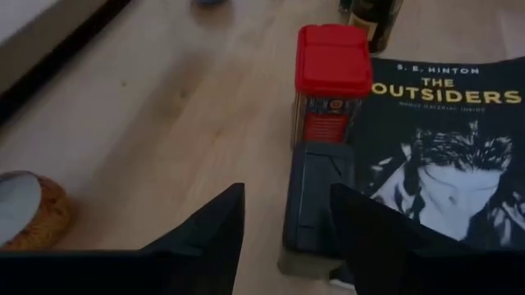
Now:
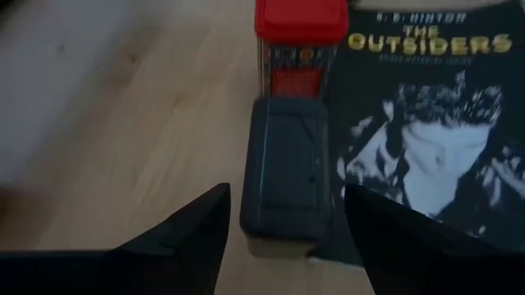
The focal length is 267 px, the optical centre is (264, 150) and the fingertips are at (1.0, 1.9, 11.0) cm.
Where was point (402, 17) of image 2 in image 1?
[420, 69]
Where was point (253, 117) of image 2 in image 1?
[294, 157]
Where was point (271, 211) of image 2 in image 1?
[306, 232]
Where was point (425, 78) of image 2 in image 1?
[440, 125]
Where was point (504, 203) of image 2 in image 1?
[514, 243]
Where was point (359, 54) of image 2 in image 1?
[382, 98]
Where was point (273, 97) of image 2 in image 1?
[306, 138]
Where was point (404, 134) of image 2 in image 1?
[421, 175]
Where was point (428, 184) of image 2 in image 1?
[442, 221]
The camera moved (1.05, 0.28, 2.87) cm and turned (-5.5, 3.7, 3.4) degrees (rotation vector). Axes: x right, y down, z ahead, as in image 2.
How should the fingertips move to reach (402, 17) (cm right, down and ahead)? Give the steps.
In image 1: (420, 69)
Lens distortion: small
With the camera's turn undone = (420, 69) rotated by (5.5, -3.7, -3.4) degrees = (397, 35)
Parallax in y = 35 - 17 = 18 px
Pixels from centre = 35 - 150 = -115 px
Depth = (focal length × move down - pixels from centre × move ahead) / parallax = (267 × 0.28 - (-115) × 2.87) / 18 = (74.76 - (-330.05)) / 18 = 404.81 / 18 = 22.5 cm
Right of the camera ≈ 11.8 cm
Down from the camera ≈ -11.4 cm
From the fingertips = (right, down, depth) - fingertips = (11.8, -11.4, 22.5) - (1.0, 1.9, 11.0) = (10.8, -13.3, 11.5) cm
Would closing now pinch that exact spot? no
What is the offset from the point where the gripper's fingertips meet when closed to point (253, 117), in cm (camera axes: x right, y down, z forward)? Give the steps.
In image 1: (294, 157)
Lens distortion: small
With the camera's turn undone = (294, 157) rotated by (5.5, -3.7, -3.4) degrees = (276, 130)
Parallax in x = 276 - 253 = 23 px
Pixels from centre = 276 - 264 = 12 px
Depth = (focal length × move right - pixels from centre × move ahead) / parallax = (267 × 1.05 - 12 × 2.87) / 23 = (280.35 - 34.44) / 23 = 245.91 / 23 = 10.7 cm
Right of the camera = (x - centre x) × depth / focal length = (253 - 264) × 10.7 / 267 = -0.4 cm
Down from the camera = (y - centre y) × depth / focal length = (117 - 150) × 10.7 / 267 = -1.3 cm
From the fingertips = (right, down, depth) - fingertips = (-0.4, -1.3, 10.7) - (1.0, 1.9, 11.0) = (-1.4, -3.2, -0.3) cm
Would closing now pinch that exact spot? no
